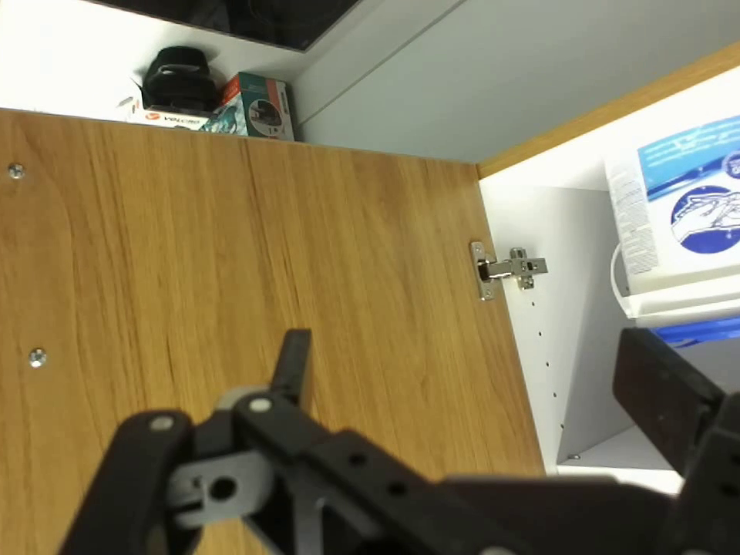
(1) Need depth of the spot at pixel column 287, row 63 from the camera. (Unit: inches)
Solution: Looks like 51.8 in.
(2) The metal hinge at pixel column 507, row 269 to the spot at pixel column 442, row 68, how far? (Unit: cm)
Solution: About 59.4 cm.
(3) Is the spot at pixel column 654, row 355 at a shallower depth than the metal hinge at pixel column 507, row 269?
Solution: Yes
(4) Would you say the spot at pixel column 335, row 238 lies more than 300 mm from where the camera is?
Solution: Yes
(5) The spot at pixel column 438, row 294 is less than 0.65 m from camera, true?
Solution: Yes
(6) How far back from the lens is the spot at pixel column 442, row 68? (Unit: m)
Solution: 1.041 m.
